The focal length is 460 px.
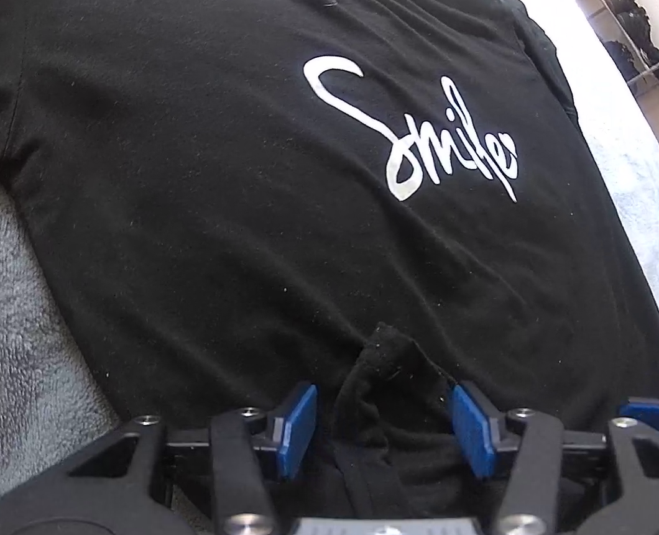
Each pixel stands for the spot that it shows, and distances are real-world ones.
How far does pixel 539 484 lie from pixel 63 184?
0.142 metres

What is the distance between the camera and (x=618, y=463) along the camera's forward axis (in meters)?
0.067

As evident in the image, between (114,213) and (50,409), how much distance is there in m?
0.059

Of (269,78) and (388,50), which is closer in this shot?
(269,78)

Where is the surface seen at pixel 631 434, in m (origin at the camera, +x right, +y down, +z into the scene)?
(0.062, 0.035, 0.076)

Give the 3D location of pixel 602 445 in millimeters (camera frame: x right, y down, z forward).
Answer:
(56, 37, 80)

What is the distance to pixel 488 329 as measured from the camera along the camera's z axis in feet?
0.669

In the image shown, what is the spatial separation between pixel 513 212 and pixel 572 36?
1.732 feet

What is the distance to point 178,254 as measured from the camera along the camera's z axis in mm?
134

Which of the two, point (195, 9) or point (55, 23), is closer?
point (55, 23)

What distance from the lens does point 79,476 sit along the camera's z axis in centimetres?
7.5

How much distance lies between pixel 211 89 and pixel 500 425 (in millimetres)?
151

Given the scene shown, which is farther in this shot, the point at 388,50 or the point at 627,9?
the point at 627,9

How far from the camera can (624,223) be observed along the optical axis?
1.240 ft

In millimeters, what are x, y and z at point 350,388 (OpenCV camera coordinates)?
(6, 38, 144)

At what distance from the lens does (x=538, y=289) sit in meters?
0.239

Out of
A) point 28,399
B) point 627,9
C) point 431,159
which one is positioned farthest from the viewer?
point 627,9

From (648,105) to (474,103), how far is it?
5.451 feet

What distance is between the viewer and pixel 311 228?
164 millimetres

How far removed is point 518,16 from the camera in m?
0.409

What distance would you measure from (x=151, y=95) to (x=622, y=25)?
1.792 meters

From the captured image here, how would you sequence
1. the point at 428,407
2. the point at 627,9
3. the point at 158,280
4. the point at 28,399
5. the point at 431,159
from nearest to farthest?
the point at 28,399 → the point at 158,280 → the point at 428,407 → the point at 431,159 → the point at 627,9

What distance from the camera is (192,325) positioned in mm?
128
